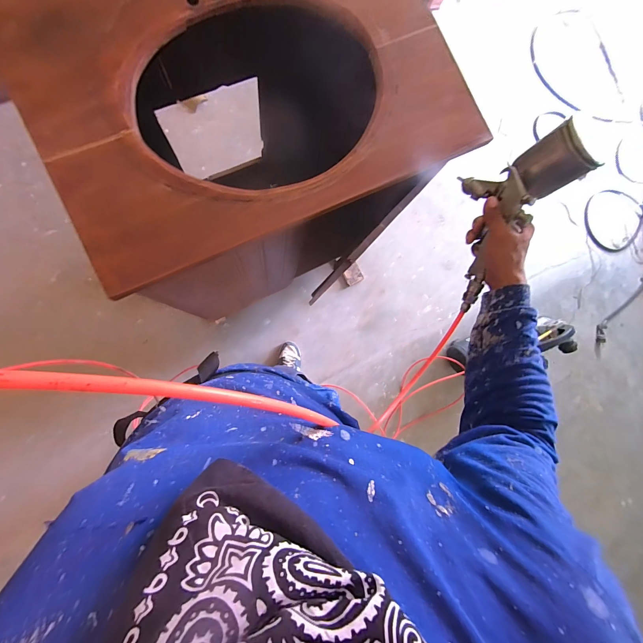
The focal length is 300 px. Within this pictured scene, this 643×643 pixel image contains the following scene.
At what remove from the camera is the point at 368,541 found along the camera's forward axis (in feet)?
0.581

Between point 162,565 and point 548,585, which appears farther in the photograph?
point 548,585

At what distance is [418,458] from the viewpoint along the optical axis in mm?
266

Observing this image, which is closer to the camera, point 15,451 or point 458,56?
point 15,451

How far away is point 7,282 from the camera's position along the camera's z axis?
140.2 cm

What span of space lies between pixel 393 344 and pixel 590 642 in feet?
4.974

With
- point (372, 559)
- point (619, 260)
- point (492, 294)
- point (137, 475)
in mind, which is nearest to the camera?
point (372, 559)

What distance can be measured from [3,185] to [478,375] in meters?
2.138

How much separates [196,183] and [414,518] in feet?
1.893

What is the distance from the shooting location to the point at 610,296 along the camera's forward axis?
6.198ft

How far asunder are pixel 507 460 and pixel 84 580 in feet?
1.135

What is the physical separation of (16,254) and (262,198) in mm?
1584

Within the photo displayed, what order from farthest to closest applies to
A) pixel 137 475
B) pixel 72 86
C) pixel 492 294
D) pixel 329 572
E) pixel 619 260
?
pixel 619 260
pixel 72 86
pixel 492 294
pixel 137 475
pixel 329 572

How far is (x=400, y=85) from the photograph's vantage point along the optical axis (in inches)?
24.33

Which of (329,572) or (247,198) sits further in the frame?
(247,198)

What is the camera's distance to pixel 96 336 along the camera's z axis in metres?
1.342

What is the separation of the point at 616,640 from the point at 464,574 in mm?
75

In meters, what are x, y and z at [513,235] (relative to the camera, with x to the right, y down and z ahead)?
(0.269, -0.120, 0.415)

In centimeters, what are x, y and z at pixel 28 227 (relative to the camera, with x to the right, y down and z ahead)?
(-140.4, -45.1, 142.0)

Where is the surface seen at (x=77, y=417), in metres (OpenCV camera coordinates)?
(-1.197, 0.473, 1.454)

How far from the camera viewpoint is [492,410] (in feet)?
1.320

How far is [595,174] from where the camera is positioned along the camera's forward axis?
196.1 cm

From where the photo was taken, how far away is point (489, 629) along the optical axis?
15.4cm
